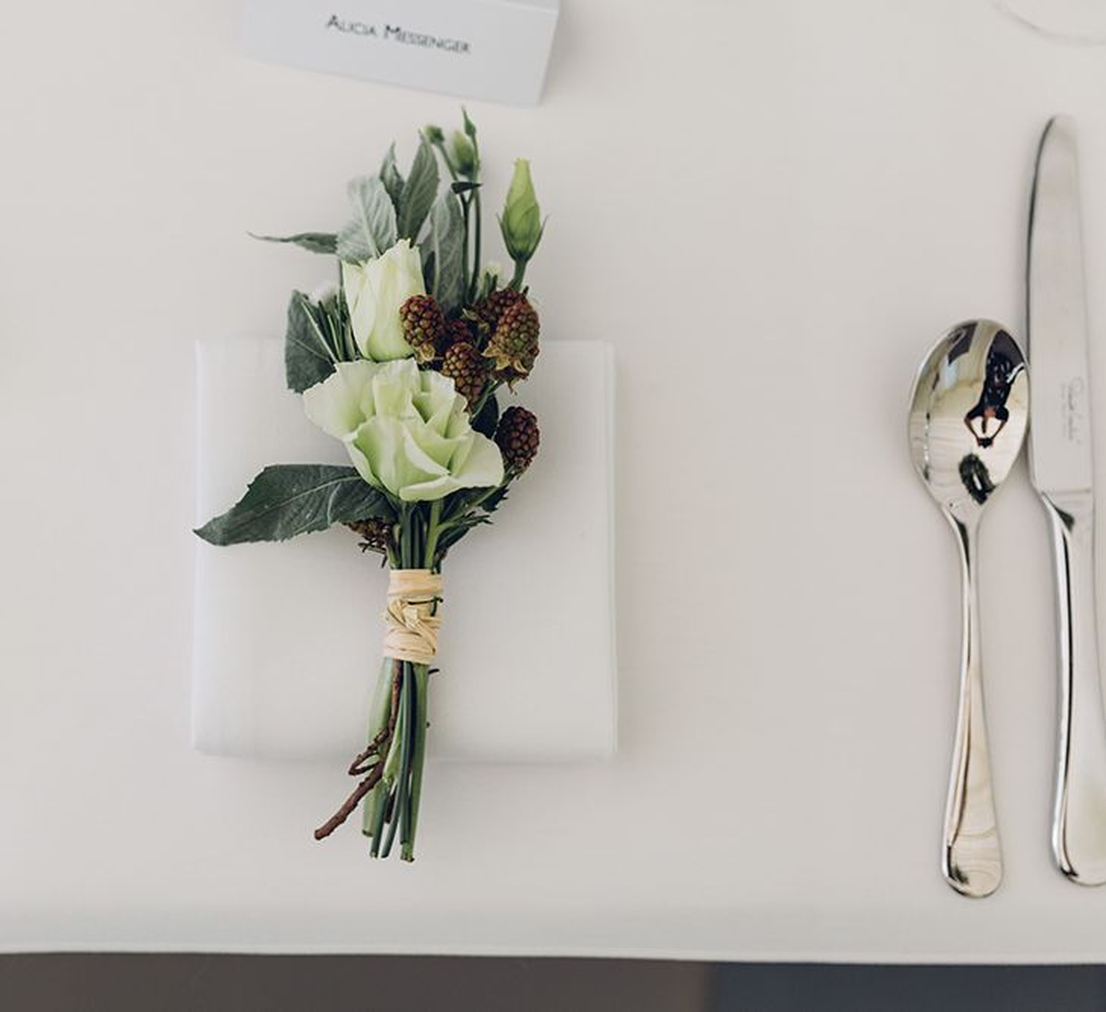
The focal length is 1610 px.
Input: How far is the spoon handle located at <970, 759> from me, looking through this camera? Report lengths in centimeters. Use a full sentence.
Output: Looking through the camera, the spoon handle located at <970, 759> is about 49.4 cm away.
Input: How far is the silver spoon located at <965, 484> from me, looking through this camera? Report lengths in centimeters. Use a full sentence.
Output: Looking through the camera, the silver spoon located at <965, 484> is about 50.7 cm away.
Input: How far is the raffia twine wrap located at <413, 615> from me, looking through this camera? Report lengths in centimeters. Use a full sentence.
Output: Looking through the camera, the raffia twine wrap located at <413, 615> is about 45.6 cm away.
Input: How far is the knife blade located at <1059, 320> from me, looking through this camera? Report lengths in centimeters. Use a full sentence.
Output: Looking through the camera, the knife blade located at <1059, 320> is about 51.8 cm away.
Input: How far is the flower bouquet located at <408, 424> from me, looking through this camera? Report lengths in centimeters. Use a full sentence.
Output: Looking through the camera, the flower bouquet located at <408, 424> is about 43.7 cm away.
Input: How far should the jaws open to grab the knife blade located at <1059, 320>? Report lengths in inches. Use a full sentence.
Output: From the image, the width of the knife blade located at <1059, 320> is estimated at 0.7 in.
